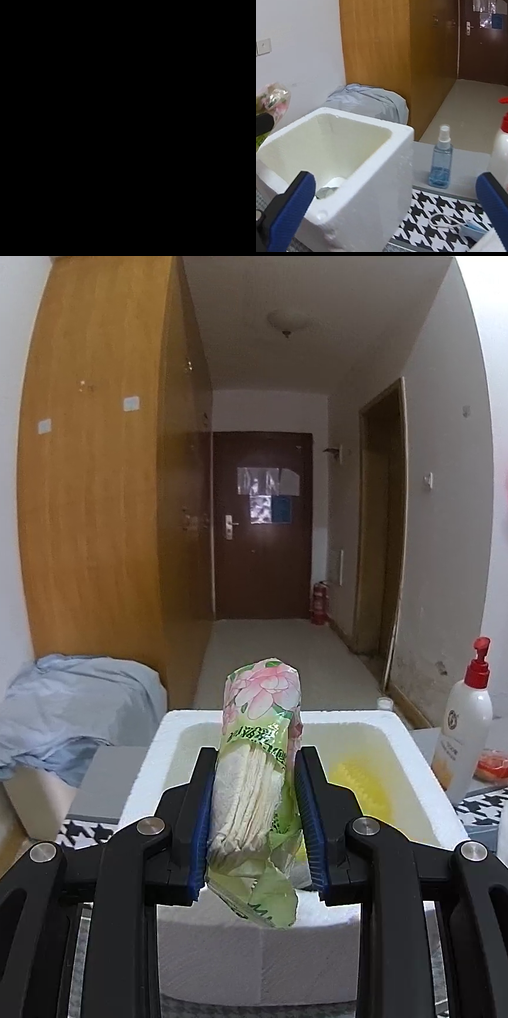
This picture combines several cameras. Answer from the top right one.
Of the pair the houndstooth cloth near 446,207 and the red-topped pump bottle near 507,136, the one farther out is the houndstooth cloth.
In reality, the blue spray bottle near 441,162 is 3.7 centimetres wide.
